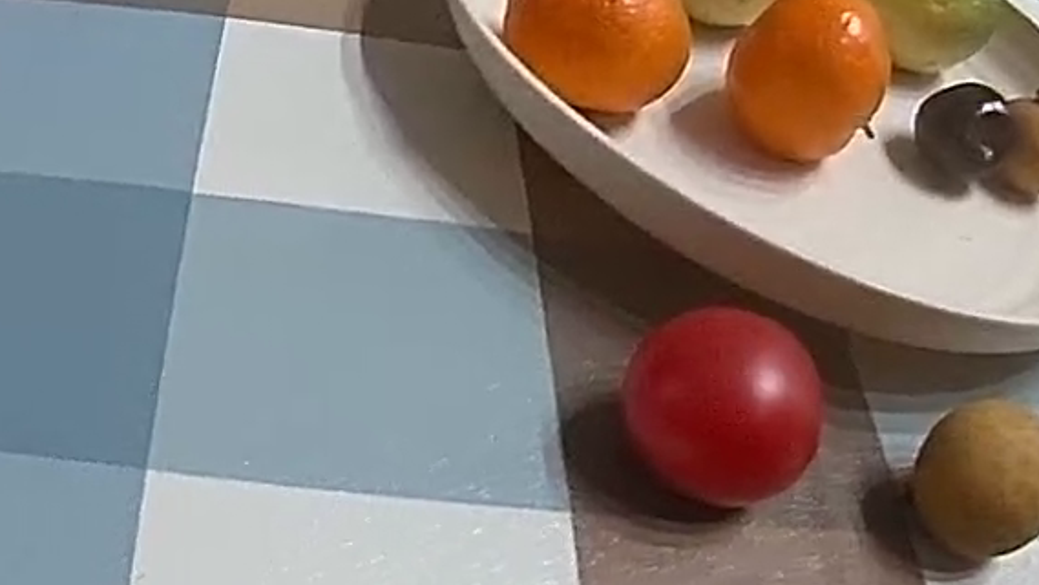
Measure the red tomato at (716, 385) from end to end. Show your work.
Real span ~ 3.1 cm
Endpoints: (692, 311), (755, 500)
Span in pixels = sqrt((755 - 692)**2 + (500 - 311)**2) = 199 px
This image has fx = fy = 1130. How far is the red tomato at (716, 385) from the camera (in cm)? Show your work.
Depth = focal length * real span / span in pixels = 1130 * 3.1 / 199 = 17.6 cm
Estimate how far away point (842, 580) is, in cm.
17.3
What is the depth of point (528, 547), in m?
0.169
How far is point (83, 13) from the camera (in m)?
0.248
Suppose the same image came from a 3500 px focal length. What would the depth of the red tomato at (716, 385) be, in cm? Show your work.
Depth = focal length * real span / span in pixels = 3500 * 3.1 / 199 = 54.5 cm
